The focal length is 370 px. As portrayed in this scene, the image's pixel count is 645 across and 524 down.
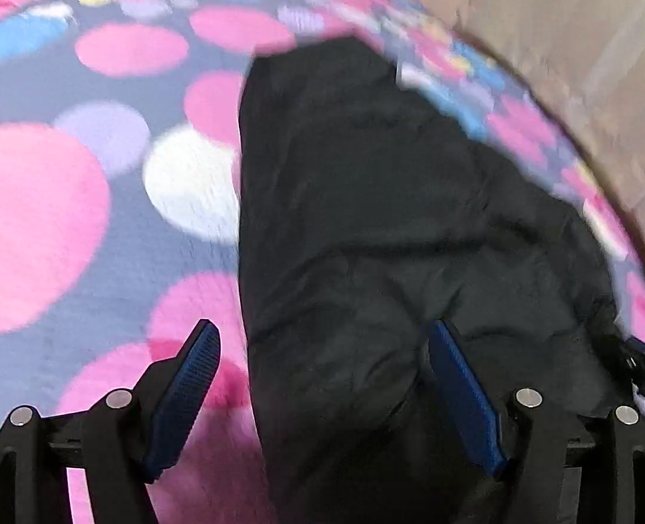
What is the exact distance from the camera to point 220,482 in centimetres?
15.4

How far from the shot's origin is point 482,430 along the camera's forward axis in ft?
0.226

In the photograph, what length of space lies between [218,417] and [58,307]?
11.0 cm

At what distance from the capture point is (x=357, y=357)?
0.127m

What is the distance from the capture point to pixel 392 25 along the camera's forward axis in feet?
2.324

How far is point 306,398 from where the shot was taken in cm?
12.5

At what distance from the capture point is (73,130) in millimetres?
235

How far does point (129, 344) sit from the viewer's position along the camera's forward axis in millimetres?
176

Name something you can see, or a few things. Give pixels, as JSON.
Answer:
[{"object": "bed", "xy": [6, 219]}]

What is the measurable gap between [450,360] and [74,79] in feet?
1.264

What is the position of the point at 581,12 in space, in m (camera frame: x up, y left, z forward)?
(0.579, -0.623, 0.548)

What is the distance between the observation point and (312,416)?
120 millimetres

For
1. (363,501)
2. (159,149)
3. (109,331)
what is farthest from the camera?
(159,149)

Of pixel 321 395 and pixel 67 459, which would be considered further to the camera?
pixel 321 395

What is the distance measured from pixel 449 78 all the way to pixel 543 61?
1.128 feet

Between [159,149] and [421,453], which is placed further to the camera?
[159,149]

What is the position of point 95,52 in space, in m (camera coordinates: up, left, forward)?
(0.227, 0.255, 0.299)

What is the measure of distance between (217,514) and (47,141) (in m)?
0.285
